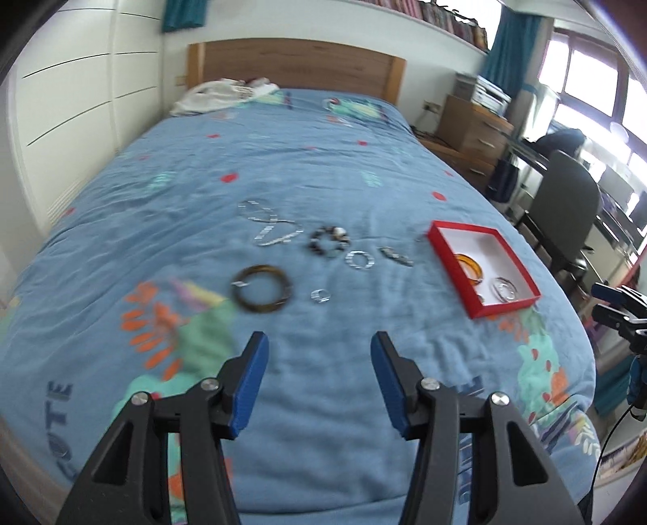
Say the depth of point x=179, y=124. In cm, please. Estimated at 85.5cm.
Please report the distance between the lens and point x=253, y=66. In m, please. It's roughly 1.226m from the lens.
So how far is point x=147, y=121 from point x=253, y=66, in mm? roughly 850mm
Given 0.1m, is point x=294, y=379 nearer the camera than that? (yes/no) No
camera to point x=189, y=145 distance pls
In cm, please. The depth is 65.0cm.
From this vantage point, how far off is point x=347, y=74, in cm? It's 133.9cm away.
